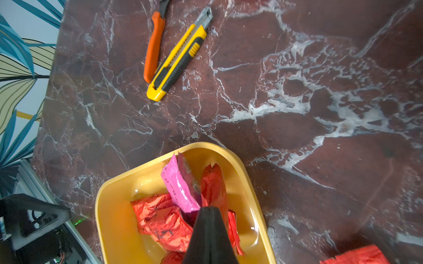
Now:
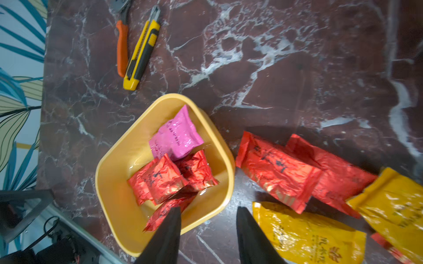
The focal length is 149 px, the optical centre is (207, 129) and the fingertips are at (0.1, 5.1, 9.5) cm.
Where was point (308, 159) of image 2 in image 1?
out of view
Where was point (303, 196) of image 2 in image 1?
out of view
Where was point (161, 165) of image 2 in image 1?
[174, 220]
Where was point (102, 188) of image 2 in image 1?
[101, 212]
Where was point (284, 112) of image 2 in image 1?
[348, 200]
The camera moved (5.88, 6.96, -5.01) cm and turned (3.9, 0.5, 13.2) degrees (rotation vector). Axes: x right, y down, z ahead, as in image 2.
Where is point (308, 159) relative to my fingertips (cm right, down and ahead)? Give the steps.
Match in image 1: out of view, so can't triangulate
Estimated depth: about 18.1 cm
Right of the camera: about 12.4 cm
Down from the camera: about 3.4 cm
Offset = (right, down, depth) - fingertips = (12.4, 3.4, 18.1) - (0.1, 5.1, 9.5) = (12.3, -1.7, 8.6) cm
Between the fingers? no
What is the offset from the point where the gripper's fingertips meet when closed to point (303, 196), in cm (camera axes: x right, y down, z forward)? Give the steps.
Match in image 1: out of view, so can't triangulate
Estimated depth: about 16.6 cm
Right of the camera: about 10.7 cm
Down from the camera: about 7.0 cm
Offset = (right, down, depth) - fingertips = (10.7, 7.0, 16.6) - (0.1, 5.1, 9.5) = (10.6, 1.9, 7.1) cm
Between the fingers? no
